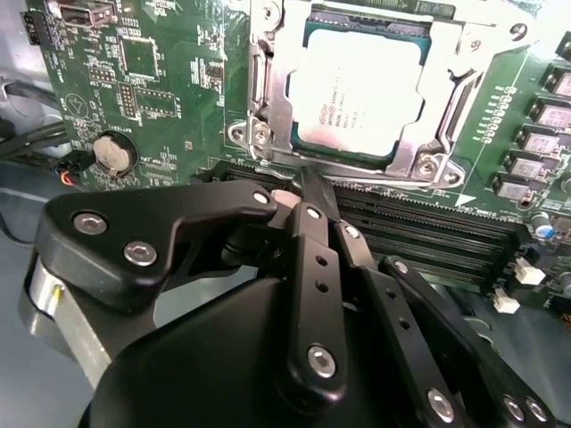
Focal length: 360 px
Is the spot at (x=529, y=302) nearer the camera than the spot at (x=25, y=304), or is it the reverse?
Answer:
the spot at (x=25, y=304)
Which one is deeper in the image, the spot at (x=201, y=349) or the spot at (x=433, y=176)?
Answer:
the spot at (x=433, y=176)
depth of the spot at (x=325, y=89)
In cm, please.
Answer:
around 13.1 centimetres
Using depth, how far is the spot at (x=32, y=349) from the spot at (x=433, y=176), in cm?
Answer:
around 17.7 centimetres
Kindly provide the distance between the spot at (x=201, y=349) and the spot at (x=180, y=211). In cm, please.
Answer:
around 3.7 centimetres
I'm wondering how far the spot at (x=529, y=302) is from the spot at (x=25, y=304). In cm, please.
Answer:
around 20.7 centimetres
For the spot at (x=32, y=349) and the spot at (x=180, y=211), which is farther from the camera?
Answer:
the spot at (x=32, y=349)
